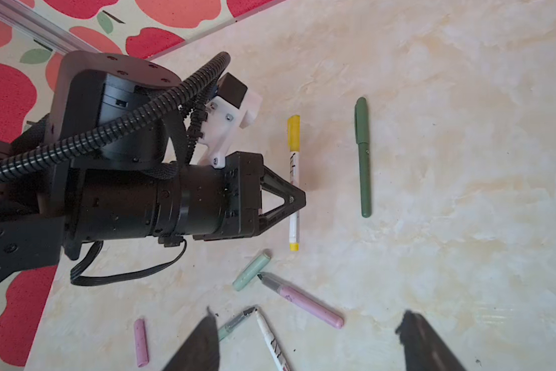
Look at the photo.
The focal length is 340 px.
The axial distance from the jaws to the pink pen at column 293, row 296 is 19.9 centimeters.
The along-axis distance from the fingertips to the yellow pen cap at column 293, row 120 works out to 32.9 centimeters.
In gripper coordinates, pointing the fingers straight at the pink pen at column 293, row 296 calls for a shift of 1.5 centimeters left and 22.5 centimeters down.
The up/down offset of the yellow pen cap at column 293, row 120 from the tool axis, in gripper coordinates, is 8.3 centimeters down.
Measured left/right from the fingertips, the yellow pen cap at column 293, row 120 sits 1.6 centimeters left.
